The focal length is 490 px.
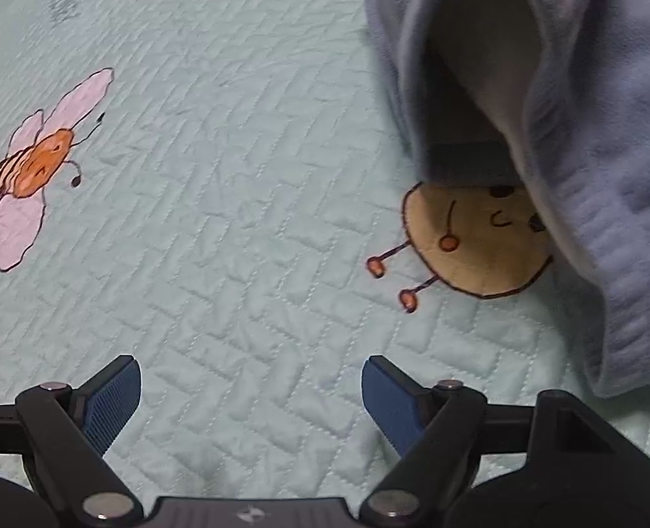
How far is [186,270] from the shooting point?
0.251 meters

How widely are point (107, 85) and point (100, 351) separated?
0.236 meters

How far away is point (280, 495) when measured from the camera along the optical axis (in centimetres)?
18.9

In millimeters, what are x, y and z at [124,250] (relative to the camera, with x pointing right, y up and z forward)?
(-118, 8, 269)

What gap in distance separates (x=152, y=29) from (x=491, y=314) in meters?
0.367

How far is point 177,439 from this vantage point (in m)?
0.210

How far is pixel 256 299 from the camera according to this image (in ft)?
0.762

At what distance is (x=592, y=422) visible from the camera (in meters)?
0.084

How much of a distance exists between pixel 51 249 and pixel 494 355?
27.4 centimetres

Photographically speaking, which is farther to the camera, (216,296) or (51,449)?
(216,296)

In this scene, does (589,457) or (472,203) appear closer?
(589,457)

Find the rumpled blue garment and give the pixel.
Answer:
[603, 144]

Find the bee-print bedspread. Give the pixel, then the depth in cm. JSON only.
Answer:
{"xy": [193, 207], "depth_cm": 26.9}

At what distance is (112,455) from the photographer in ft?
0.694

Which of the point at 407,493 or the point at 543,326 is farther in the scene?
the point at 543,326

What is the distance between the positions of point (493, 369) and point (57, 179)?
0.315m

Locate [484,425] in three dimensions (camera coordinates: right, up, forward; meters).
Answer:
(0.034, -0.033, 0.094)

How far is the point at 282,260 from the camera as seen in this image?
238 millimetres

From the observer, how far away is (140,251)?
0.265 metres
